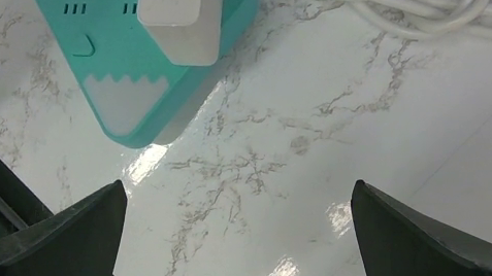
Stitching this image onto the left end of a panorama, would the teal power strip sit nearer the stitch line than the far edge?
No.
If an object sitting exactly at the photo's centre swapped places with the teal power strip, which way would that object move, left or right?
Left.
